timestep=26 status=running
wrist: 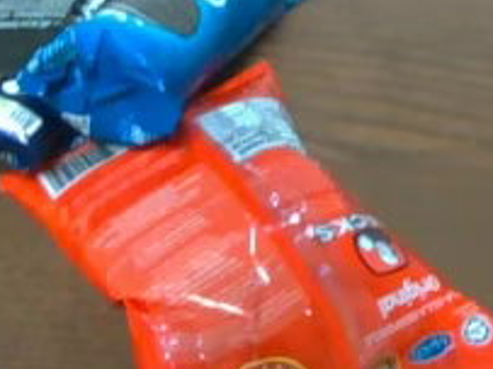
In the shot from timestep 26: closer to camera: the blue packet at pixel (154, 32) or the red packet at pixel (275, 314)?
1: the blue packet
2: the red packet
2
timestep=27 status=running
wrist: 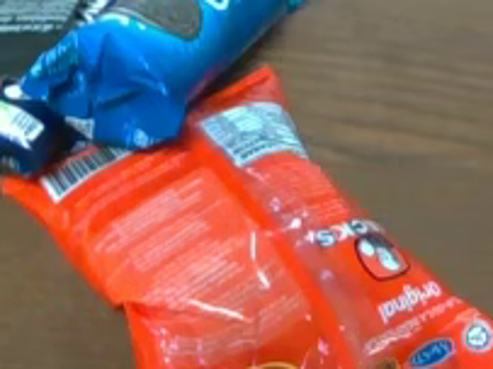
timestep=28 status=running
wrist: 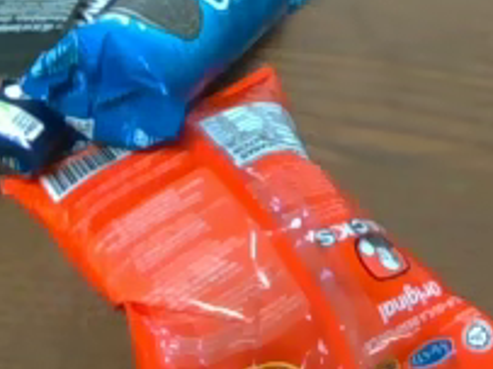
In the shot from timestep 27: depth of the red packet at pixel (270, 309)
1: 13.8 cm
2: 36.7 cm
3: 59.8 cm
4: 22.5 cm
4
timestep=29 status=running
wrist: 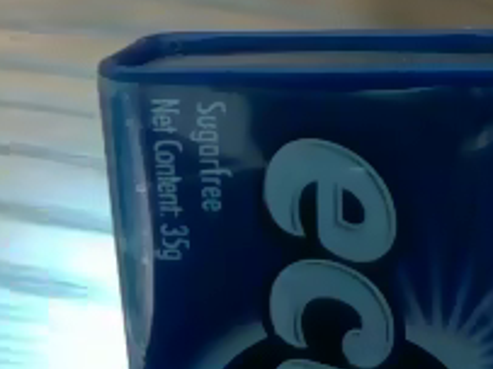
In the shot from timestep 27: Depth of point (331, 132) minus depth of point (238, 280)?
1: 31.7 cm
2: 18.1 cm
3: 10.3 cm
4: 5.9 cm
3
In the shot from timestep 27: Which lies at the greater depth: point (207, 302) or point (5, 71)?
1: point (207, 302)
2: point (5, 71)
2
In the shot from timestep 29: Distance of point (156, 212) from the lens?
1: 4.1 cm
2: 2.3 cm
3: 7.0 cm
3
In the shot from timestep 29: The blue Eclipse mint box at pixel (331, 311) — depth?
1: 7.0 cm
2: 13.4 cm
1
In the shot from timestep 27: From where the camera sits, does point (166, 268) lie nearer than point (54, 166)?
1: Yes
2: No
1
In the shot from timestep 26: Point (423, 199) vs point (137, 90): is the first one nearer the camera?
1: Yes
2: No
2
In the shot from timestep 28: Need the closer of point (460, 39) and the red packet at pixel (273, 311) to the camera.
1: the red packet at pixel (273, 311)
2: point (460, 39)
1
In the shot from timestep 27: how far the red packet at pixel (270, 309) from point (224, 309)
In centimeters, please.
1.3 cm
